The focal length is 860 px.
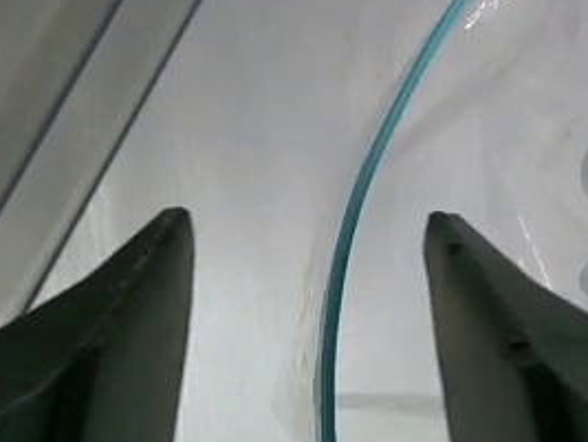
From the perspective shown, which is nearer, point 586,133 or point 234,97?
point 234,97

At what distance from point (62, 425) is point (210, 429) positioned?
23.9 cm

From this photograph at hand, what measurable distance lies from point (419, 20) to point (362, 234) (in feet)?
0.272

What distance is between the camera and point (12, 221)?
27.1cm

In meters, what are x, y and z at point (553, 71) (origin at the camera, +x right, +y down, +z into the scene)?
(0.112, -0.064, 0.360)

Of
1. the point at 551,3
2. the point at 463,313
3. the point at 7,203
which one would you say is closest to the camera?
the point at 463,313

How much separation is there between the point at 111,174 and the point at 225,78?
1.97 inches

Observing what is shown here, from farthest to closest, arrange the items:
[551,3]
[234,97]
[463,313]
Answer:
[551,3]
[234,97]
[463,313]

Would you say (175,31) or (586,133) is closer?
(175,31)

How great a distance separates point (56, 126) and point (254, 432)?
0.422 feet

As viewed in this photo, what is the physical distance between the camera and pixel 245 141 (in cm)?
29.7

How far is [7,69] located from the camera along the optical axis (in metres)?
0.262

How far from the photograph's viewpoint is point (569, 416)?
0.231 feet

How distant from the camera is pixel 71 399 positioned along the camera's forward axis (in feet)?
0.258

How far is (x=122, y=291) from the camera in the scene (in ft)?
0.343

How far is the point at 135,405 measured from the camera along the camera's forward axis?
0.104 meters

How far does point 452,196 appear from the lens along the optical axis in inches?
13.36

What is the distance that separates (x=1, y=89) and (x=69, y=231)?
5.0 centimetres

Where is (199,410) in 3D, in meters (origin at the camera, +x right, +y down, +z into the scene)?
(-0.032, 0.064, 0.306)

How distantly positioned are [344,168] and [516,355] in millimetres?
228

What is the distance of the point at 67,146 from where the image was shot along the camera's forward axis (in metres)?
0.274

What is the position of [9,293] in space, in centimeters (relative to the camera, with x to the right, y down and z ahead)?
(-8.8, 2.2, 27.4)
